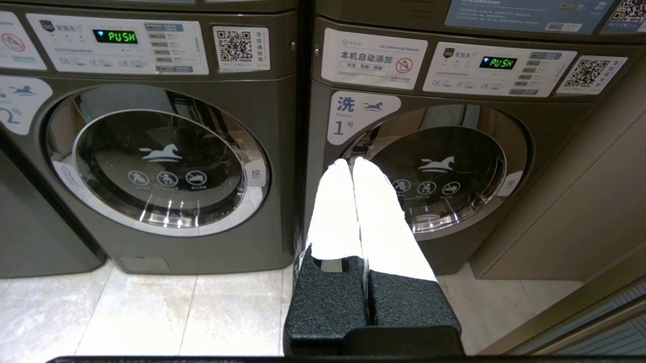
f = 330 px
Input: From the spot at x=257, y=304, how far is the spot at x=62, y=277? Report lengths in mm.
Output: 735 millimeters.
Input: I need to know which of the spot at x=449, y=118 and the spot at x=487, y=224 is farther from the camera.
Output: The spot at x=487, y=224.
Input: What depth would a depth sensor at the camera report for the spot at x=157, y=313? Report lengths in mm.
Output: 1182 millimeters.
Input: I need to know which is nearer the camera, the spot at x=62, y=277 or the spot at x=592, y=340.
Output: The spot at x=592, y=340.
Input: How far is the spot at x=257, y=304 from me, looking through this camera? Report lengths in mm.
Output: 1234 millimeters.
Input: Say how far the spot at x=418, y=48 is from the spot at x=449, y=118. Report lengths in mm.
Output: 204 millimeters.
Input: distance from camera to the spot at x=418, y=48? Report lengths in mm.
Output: 617 millimeters.
